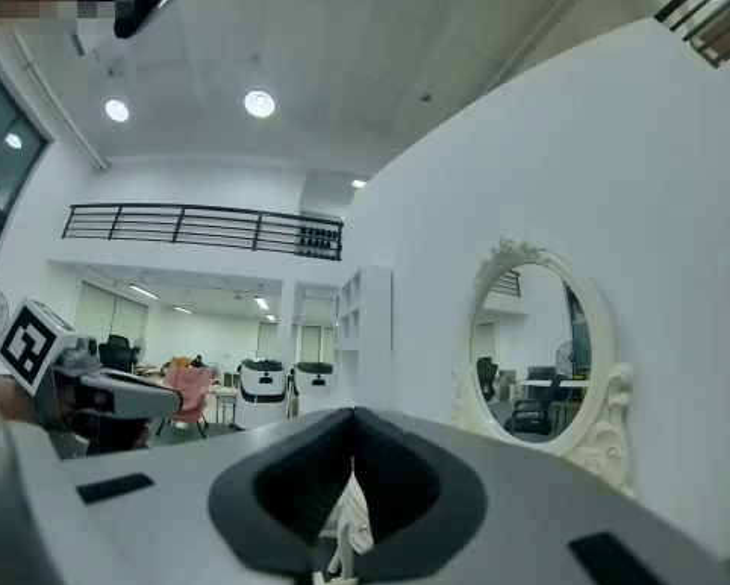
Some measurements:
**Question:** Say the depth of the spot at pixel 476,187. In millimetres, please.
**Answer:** 929 mm

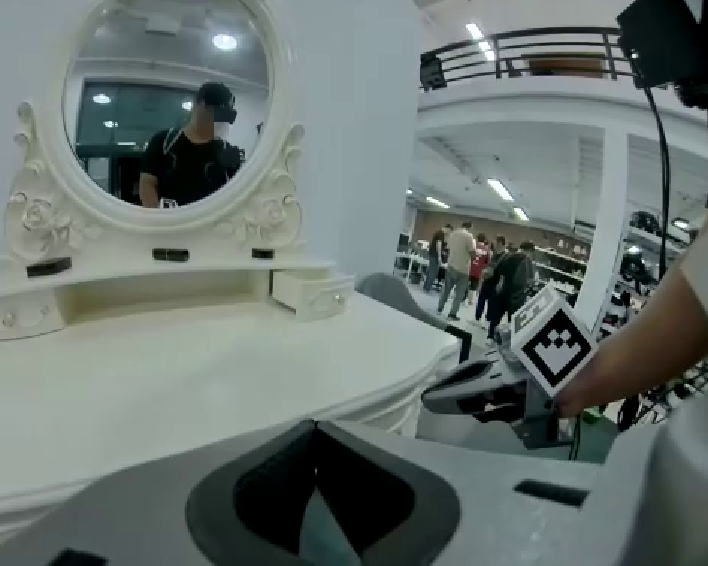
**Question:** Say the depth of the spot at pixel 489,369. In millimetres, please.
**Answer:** 234 mm

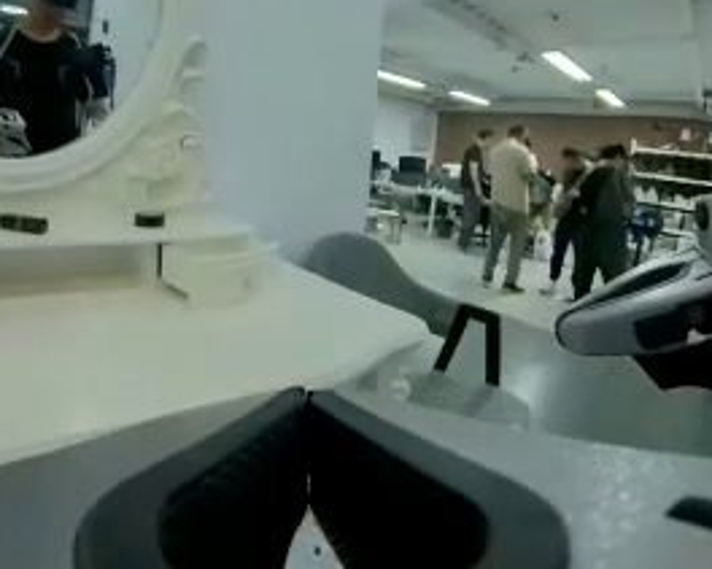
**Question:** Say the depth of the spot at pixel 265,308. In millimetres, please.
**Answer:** 578 mm

